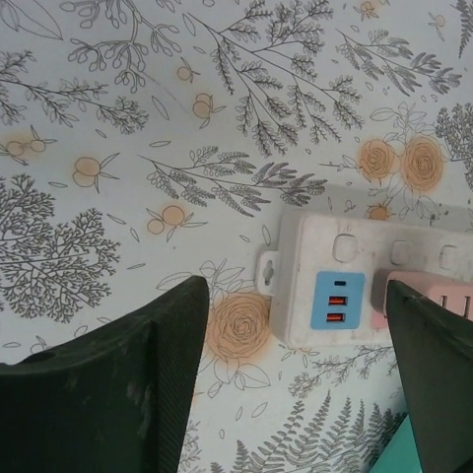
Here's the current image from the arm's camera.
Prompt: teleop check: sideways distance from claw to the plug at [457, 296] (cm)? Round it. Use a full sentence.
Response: With respect to the gripper tips, the lateral displacement of the plug at [457, 296] is 9 cm right.

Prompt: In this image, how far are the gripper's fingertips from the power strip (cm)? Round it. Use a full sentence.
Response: The distance from the fingertips to the power strip is 7 cm.

